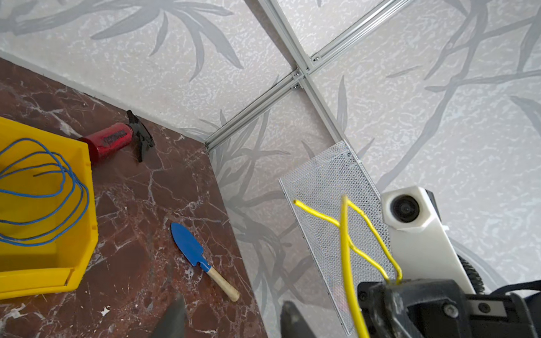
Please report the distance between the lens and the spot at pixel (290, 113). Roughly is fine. 81 centimeters.
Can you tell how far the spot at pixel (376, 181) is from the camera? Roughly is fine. 69 centimeters.
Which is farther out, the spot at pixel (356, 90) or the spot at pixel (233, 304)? The spot at pixel (356, 90).
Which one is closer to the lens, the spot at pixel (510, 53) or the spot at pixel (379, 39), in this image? The spot at pixel (510, 53).
